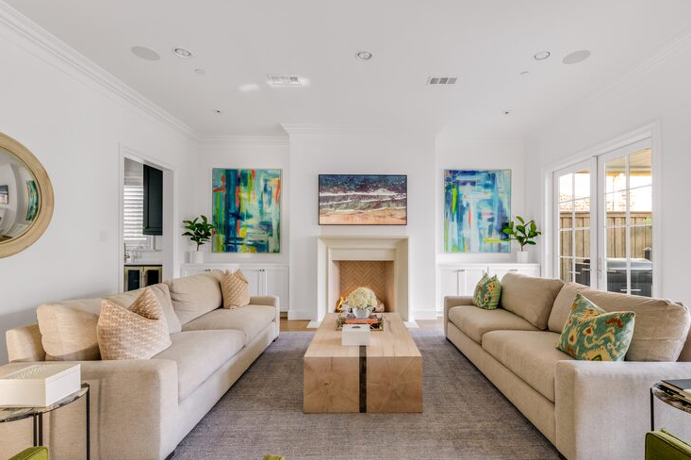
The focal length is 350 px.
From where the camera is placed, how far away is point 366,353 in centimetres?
242

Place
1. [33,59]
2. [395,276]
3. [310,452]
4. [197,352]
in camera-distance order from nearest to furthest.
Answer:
[310,452]
[197,352]
[33,59]
[395,276]

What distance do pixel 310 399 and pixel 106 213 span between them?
10.1 feet

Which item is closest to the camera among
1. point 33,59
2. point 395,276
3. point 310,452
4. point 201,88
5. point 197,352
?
point 310,452

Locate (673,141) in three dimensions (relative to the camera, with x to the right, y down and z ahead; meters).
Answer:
(2.91, -0.78, 3.00)

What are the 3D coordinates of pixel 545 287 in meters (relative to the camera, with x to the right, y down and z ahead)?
(1.80, 0.52, 3.06)

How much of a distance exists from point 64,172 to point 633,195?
5614mm

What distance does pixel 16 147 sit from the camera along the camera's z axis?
291 cm

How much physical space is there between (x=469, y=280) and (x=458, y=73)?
3.12 m

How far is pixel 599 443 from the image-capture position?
1.62m

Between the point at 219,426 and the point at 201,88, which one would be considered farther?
the point at 201,88

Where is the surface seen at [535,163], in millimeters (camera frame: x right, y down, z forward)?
(3009, -1042, 5430)

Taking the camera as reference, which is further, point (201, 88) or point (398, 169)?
point (398, 169)

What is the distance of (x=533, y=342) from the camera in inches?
94.0

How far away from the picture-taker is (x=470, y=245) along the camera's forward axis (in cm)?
573

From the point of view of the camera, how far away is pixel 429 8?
8.43 feet

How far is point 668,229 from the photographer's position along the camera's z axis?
3.02 meters

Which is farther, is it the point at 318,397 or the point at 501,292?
the point at 501,292

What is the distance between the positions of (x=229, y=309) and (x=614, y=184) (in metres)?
4.51

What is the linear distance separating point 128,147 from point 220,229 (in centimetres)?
192

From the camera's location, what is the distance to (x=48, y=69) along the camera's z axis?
10.6 feet

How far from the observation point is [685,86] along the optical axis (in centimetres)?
288

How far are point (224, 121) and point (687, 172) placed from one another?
17.2ft
